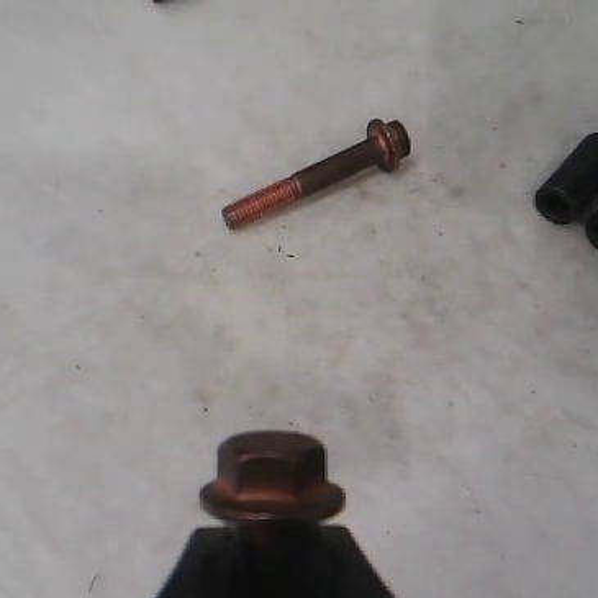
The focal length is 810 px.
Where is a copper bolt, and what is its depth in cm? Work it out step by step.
Position in the image: (387, 143)
Endpoints: (253, 222), (405, 132)
Span in the image = sqrt((405 - 253)^2 + (222 - 132)^2) = 177 px
Actual span: about 6.3 cm
Distance = focal length * actual span / span in the image = 810 * 6.3 / 177 = 28.8 cm
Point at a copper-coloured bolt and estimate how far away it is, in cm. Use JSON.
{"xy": [271, 479], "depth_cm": 10.5}
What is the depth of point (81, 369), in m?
0.266
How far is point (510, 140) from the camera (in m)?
0.308
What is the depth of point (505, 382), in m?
0.281
